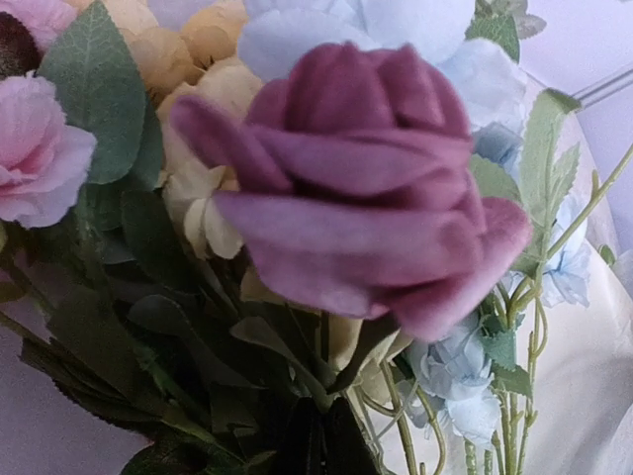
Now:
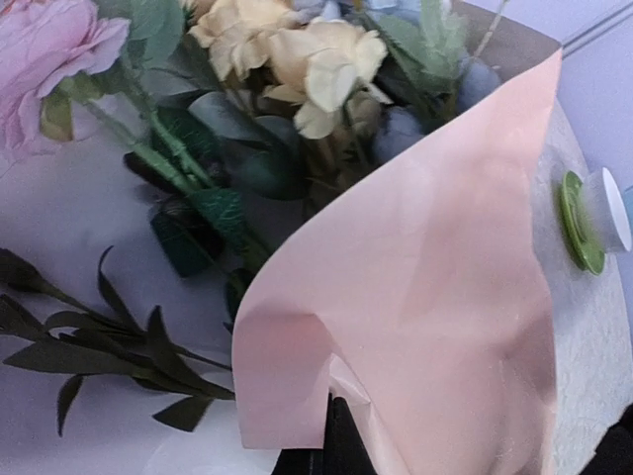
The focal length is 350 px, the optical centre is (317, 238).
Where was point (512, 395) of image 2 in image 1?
out of view
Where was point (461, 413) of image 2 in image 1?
out of view
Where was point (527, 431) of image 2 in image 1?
out of view
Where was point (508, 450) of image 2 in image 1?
out of view
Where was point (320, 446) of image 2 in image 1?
on the gripper
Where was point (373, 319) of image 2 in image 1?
out of view
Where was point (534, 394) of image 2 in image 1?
out of view
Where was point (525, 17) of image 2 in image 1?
[564, 57]
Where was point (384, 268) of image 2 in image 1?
out of view
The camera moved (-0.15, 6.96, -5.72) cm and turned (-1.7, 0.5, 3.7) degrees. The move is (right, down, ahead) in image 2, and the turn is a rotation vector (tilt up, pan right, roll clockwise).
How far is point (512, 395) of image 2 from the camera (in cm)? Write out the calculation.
Match in image 1: out of view, so can't triangulate
Depth by eye ≈ 22.9 cm
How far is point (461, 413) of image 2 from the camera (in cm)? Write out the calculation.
Match in image 1: out of view, so can't triangulate
Depth by eye ≈ 19.8 cm
